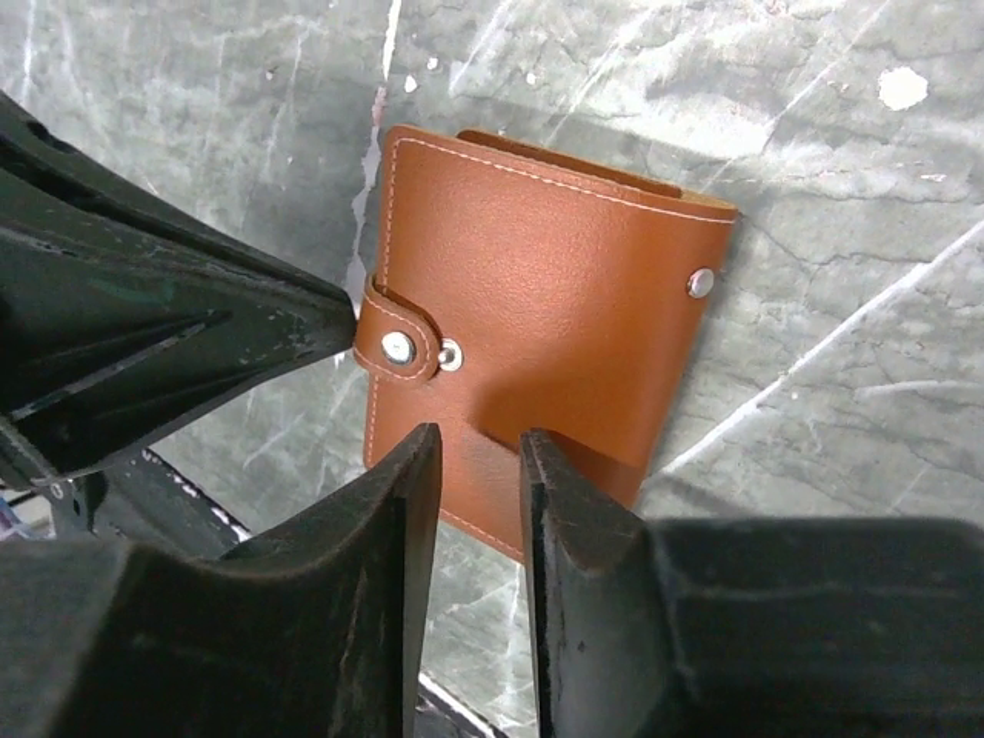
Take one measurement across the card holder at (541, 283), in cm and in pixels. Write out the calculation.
Physical span ≈ 10.5 cm
Edge pixels: (462, 529), (567, 156)
Span in pixels = √((567 − 462)² + (529 − 156)²) = 387 px
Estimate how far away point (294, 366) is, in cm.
16.7
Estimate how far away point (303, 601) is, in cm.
5.2
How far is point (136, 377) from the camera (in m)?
0.147
